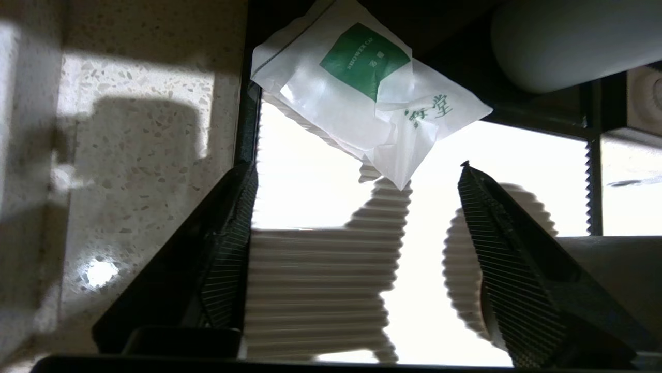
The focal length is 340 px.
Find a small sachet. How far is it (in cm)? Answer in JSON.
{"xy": [362, 88], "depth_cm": 15.1}
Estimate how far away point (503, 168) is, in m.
0.206
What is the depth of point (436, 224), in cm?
18.9
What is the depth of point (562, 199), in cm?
22.0
